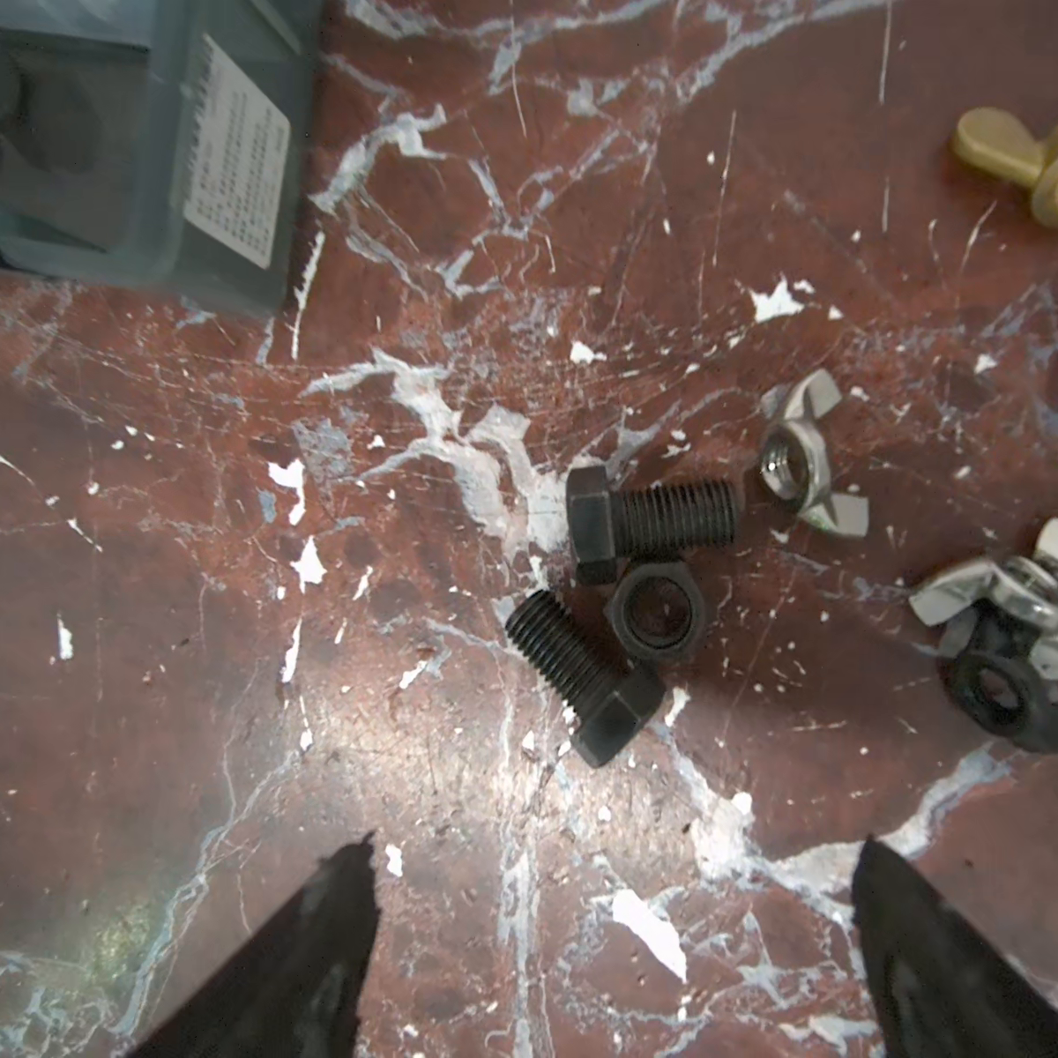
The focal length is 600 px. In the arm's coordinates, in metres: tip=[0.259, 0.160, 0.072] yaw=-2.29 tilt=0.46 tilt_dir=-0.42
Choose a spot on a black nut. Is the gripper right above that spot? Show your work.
Black nut: at (652, 612)
Where the gripper would land: (627, 763)
Error right in the image ~ 0.004 m
Error up in the image ~ 0.029 m
Image right, in the arm's axes = (cos(yaw), sin(yaw)) = (cos(-2.29), sin(-2.29)) = (-0.659, -0.752)
Image up, in the arm's axes = (-sin(yaw), cos(yaw)) = (0.752, -0.659)
Move = error right * image right + error up * image up = 0.004 * (-0.659, -0.752) + 0.029 * (0.752, -0.659) = (0.019, -0.022) m
Goal = tip + move = (0.259, 0.160) + (0.019, -0.022) = (0.278, 0.138) m
Length of the move = sqrt(0.019**2 + (-0.022)**2) = 0.029 m
Lined up (within 0.02 m)? 0.029 >= 0.02, so no
